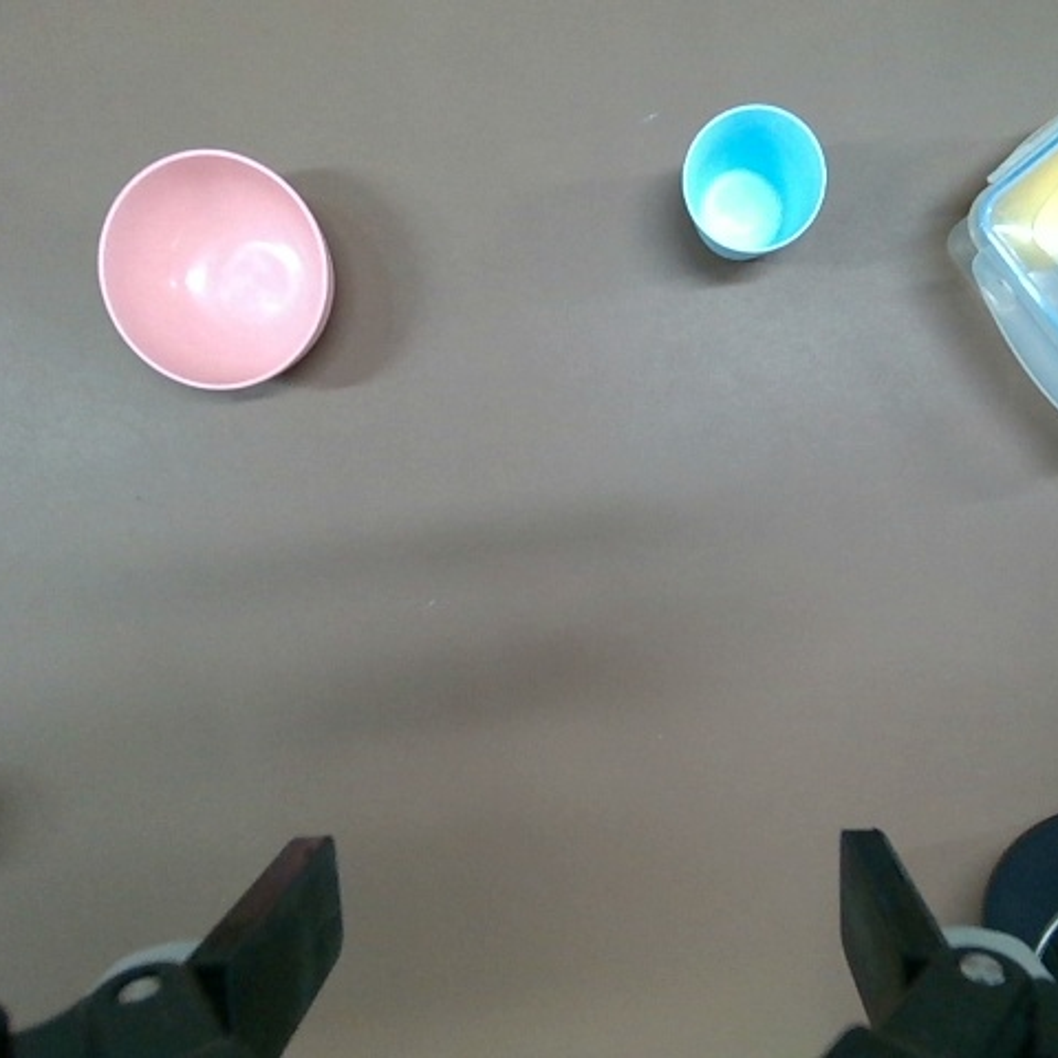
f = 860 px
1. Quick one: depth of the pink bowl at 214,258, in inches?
Looks like 20.6 inches.
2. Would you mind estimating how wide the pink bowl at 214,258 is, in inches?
I'd put it at 5.2 inches.
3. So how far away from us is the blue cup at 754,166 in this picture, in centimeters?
Estimated at 51.3 centimeters.
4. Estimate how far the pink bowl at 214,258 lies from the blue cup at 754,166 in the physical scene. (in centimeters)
The distance is about 33.6 centimeters.
